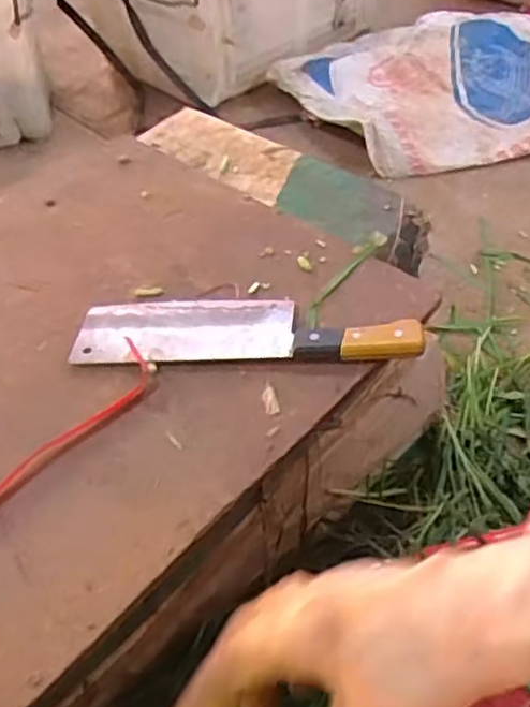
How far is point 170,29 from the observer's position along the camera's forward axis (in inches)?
56.12

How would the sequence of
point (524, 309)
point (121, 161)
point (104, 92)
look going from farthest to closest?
point (104, 92)
point (524, 309)
point (121, 161)

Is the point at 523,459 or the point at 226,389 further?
the point at 523,459

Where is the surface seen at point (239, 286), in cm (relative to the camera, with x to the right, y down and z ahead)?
(-2.0, -5.6, 60.2)

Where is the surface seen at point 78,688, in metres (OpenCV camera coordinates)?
(-0.134, 0.244, 0.528)

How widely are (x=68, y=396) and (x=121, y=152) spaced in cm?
32.0

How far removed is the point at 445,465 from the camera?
33.33 inches

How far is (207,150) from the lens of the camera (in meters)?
0.759

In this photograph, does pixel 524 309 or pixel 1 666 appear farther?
pixel 524 309

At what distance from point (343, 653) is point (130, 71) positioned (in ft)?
5.012

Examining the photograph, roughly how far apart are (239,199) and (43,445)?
0.306 metres

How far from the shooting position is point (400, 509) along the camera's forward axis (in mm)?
790

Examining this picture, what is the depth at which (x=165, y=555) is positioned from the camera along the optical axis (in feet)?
1.473

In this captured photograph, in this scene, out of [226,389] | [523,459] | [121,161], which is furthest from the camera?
[523,459]

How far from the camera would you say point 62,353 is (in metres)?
0.570

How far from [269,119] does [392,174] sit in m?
0.344

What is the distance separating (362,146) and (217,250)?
33.22 inches

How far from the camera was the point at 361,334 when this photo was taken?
53.0 centimetres

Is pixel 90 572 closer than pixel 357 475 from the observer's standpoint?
Yes

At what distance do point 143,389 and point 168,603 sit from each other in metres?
0.177

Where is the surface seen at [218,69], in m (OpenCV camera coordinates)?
(-0.092, -0.579, 1.464)

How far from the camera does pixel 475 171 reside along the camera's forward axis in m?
1.313

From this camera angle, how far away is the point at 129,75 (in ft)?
5.225
